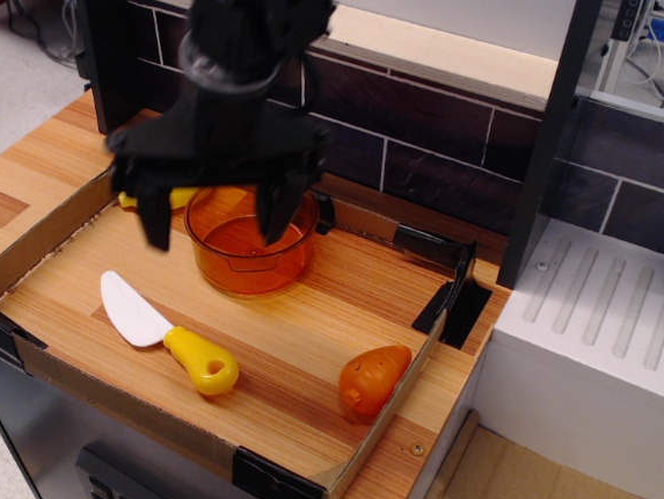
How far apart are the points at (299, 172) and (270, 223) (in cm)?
3.4
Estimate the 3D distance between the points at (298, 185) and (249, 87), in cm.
7.0
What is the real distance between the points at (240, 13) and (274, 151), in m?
0.079
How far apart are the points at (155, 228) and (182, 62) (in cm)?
9.1
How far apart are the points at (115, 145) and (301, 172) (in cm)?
8.5
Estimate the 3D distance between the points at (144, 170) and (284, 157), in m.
0.064
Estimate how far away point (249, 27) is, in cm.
25.0
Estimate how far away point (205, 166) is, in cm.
32.7
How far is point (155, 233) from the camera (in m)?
0.340
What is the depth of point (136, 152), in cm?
30.2
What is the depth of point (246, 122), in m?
0.294
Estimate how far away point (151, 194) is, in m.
0.315
